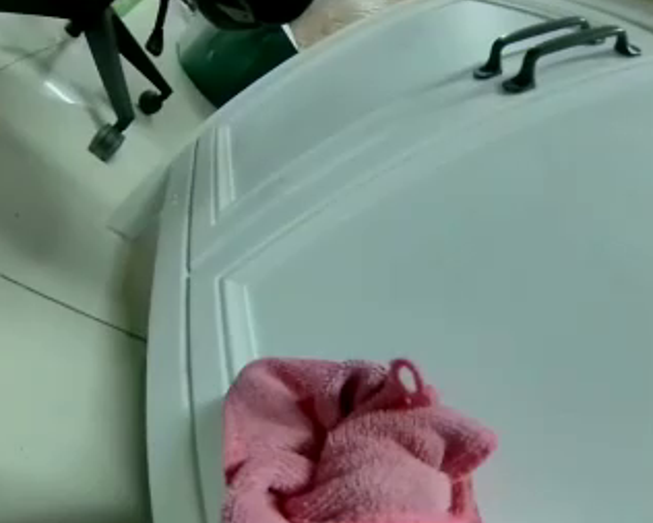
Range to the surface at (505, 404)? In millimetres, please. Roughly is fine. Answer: 88 millimetres.
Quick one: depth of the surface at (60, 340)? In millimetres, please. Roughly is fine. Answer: 298 millimetres.
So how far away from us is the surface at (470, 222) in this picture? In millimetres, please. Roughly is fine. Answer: 142 millimetres.
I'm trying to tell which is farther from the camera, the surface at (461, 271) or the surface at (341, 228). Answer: The surface at (341, 228).
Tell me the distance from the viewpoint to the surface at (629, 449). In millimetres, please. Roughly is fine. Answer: 59 millimetres.
